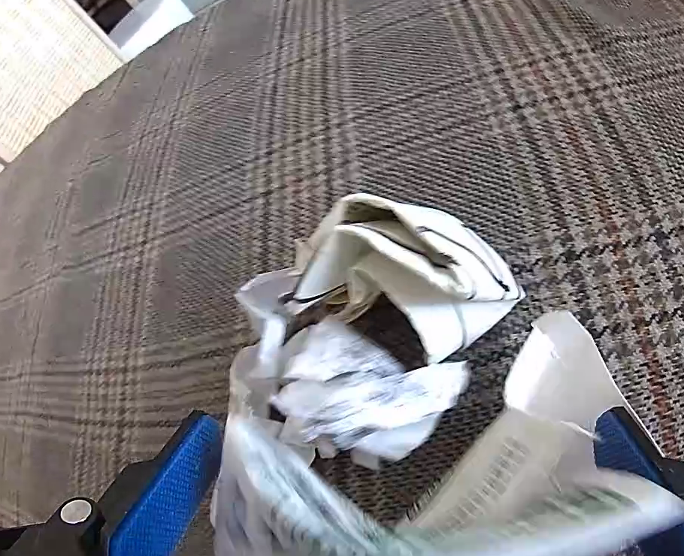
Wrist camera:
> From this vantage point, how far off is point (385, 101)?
0.216 meters
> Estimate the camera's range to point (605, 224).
0.140 meters
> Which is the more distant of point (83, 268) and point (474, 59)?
point (83, 268)
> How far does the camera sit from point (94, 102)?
0.434 meters
